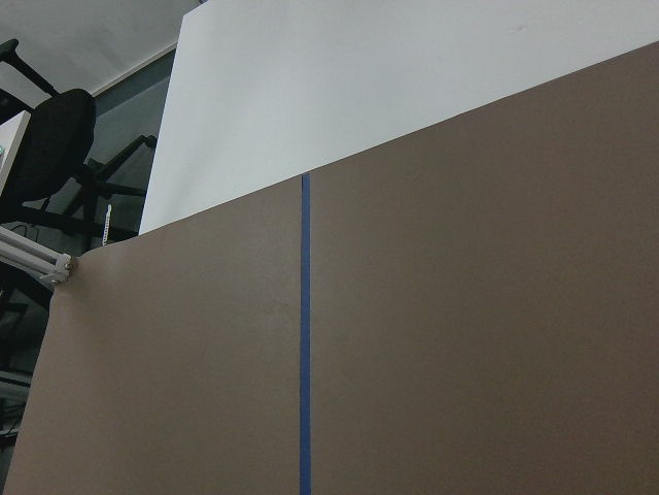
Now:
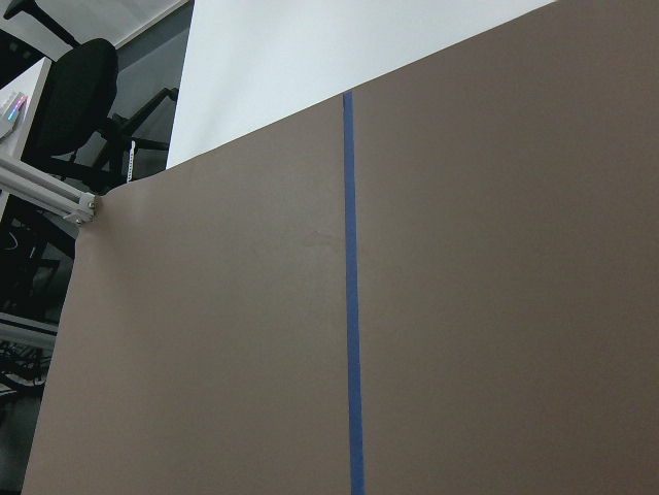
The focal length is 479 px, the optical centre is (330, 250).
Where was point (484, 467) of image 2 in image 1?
out of view
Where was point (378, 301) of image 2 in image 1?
[327, 366]
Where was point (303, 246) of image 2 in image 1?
[263, 314]
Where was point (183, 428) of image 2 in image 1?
[150, 484]
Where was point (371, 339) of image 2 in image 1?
[320, 401]
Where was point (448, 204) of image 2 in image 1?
[387, 281]
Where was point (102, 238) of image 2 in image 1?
[77, 298]
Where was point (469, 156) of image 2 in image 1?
[404, 239]
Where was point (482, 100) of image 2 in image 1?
[416, 191]
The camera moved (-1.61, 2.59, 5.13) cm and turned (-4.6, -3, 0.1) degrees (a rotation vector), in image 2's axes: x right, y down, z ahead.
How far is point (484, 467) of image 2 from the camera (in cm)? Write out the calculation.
Same point in image 1: out of view, so can't triangulate
Estimated depth ≈ 26.8 cm
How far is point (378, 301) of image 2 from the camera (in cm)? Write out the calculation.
Same point in image 1: (327, 366)
Lens distortion: small
Without the rotation = (327, 366) rotated by (4.6, 3, -0.1) degrees = (352, 326)
Shift in x = 352 - 378 = -26 px
Pixels from centre = 352 - 330 = 22 px
Depth = (focal length × move right - pixels from centre × move ahead) / shift = (479 × (-1.61) - 22 × 5.13) / (-26) = (-771.19 - 112.86) / (-26) = -884.05 / (-26) = 34.0 cm
